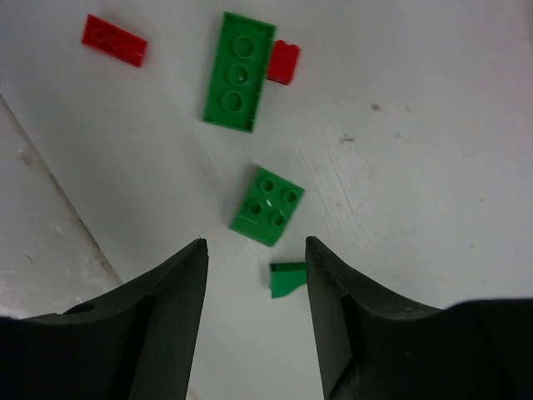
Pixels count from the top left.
Question: Please check if the green brick at pixel (245,41)'s width goes beyond 20 millimetres. True or false?
Answer: true

Question: Determine the length of the green brick at pixel (245,41).
Answer: 63 millimetres

Question: Tell me the distance from the viewpoint to the green brick at pixel (245,41).
Answer: 193 millimetres

